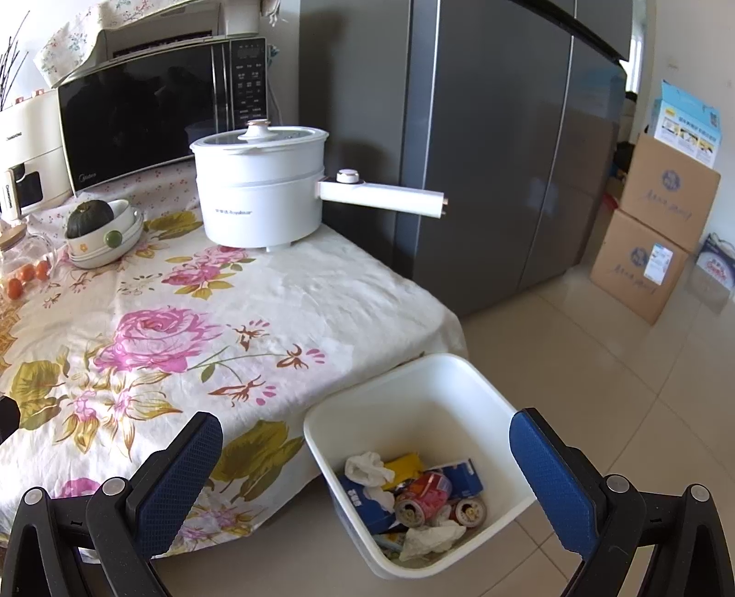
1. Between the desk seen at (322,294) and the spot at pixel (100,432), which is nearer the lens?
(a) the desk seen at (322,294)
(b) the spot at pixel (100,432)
(b)
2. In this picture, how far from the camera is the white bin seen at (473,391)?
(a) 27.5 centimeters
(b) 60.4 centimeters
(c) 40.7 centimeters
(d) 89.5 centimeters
(c)
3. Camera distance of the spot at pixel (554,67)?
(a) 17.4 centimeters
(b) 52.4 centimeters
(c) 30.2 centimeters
(b)
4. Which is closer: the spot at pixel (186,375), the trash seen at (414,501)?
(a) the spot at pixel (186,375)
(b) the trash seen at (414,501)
(a)
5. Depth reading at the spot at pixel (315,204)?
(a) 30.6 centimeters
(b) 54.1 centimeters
(b)
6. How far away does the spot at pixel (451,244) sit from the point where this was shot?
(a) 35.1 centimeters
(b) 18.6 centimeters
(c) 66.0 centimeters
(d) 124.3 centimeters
(c)
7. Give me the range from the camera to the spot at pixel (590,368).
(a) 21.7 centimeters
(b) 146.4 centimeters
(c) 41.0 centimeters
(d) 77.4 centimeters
(d)
